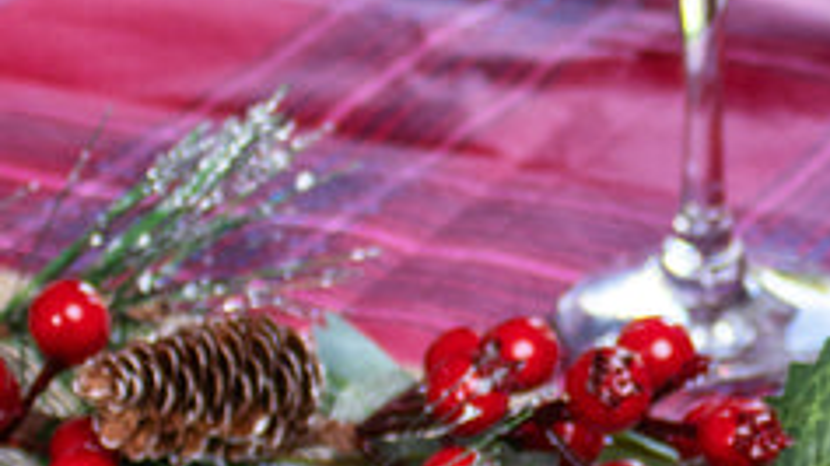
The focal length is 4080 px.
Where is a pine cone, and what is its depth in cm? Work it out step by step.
Position in the image: (204, 390)
Opposite edges: (85, 401), (320, 376)
Size in pixels = √((320 - 85)² + (401 - 376)²) = 236 px
Physical size ≈ 4.6 cm
Depth = focal length · physical size / size in pixels = 4080 · 4.6 / 236 = 79.5 cm
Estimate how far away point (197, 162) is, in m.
0.895
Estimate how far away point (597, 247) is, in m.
1.039
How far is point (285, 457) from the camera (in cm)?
80.9
